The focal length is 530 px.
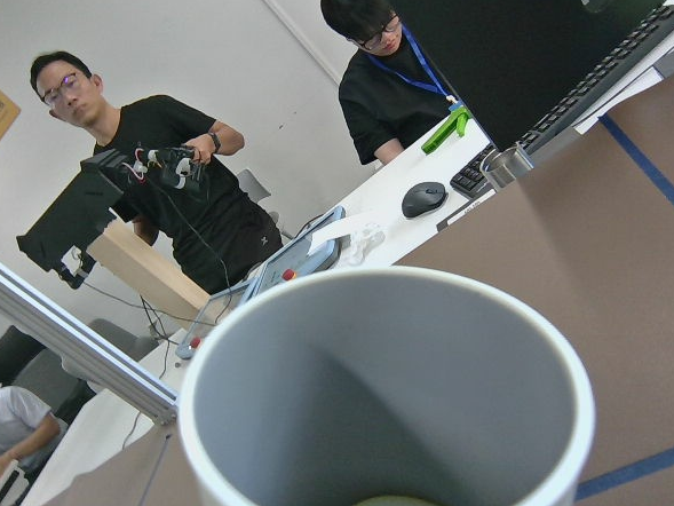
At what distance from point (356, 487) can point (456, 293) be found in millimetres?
72

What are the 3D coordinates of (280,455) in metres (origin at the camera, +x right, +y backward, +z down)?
(-0.015, -0.138, 0.053)

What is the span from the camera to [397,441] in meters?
0.16

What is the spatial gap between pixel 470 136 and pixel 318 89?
1532 millimetres

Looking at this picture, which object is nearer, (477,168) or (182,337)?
(477,168)

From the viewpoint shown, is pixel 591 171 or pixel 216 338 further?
pixel 591 171

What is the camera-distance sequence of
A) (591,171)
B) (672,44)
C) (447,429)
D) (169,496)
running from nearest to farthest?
(447,429)
(591,171)
(169,496)
(672,44)

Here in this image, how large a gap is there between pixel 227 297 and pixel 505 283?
1072mm

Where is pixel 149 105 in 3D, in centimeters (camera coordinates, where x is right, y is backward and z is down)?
(-64.0, -179.9, -50.2)

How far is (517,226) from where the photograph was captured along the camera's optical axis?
22.76 inches

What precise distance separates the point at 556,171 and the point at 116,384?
0.74m

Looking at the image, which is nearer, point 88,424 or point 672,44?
point 672,44

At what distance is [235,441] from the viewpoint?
0.397 feet

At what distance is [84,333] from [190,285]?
81.5 centimetres

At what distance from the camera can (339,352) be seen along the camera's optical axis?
0.15 metres

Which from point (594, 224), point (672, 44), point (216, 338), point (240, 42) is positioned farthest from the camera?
point (240, 42)

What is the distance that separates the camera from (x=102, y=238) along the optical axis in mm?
1505

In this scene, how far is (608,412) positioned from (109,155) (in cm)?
142.2

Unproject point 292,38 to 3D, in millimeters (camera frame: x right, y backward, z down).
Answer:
(-203, -2399, -976)

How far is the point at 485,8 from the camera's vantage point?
0.59 metres

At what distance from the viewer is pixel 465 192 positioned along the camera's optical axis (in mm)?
920

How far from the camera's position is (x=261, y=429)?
0.429ft

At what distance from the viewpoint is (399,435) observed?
0.16 metres
